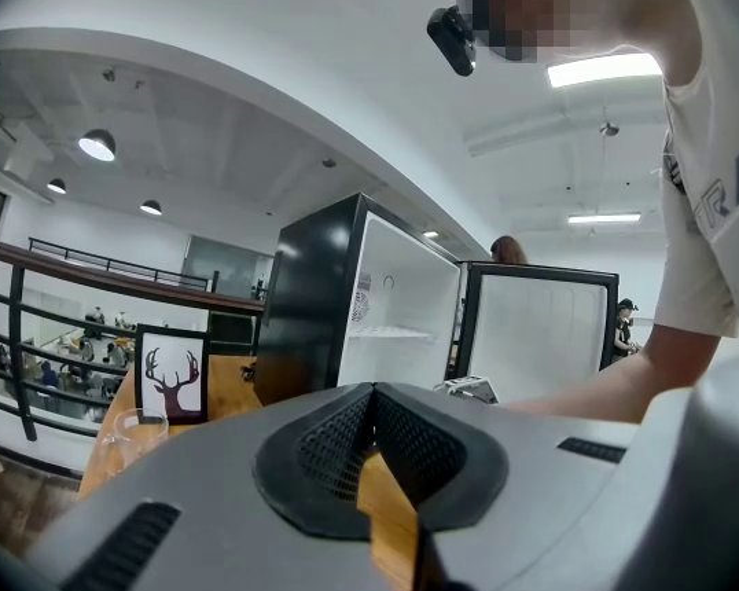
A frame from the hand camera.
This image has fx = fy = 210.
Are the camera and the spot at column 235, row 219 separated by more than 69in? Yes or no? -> Yes
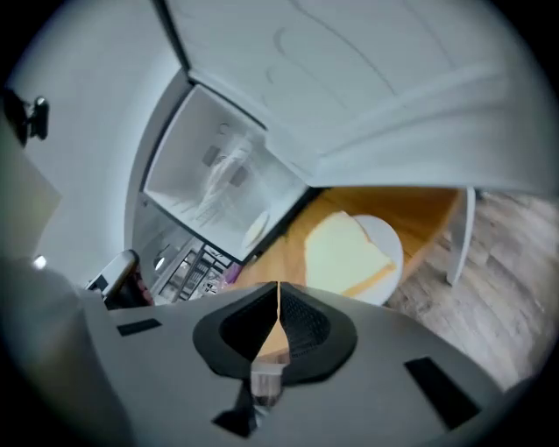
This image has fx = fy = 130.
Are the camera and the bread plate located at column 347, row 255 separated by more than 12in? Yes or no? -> No
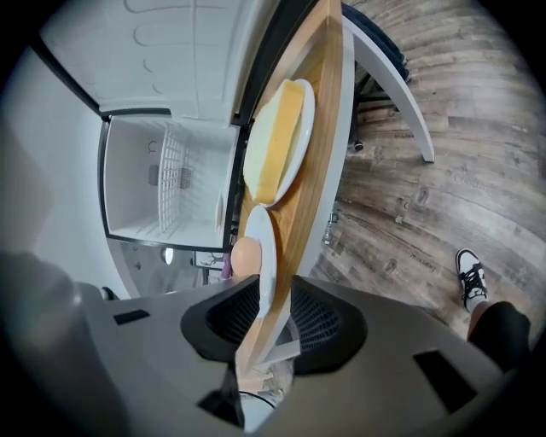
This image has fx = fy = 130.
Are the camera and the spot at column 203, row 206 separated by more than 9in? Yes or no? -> Yes
